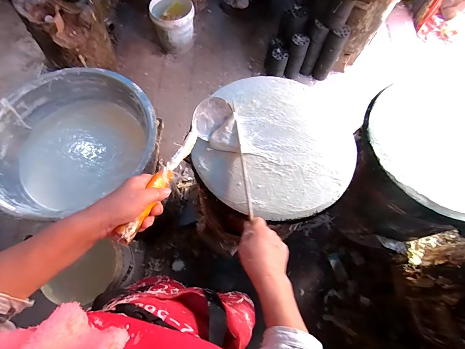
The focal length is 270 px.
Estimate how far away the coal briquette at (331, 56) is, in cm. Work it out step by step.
Edge pixels: (344, 25), (318, 80)
Actual size ≈ 36.6 cm
Size in pixels = √((344 − 318)² + (80 − 25)²) = 61 px
Distance from the camera = focal length × actual size / size in pixels = 270 × 36.6 / 61 = 162.0 cm
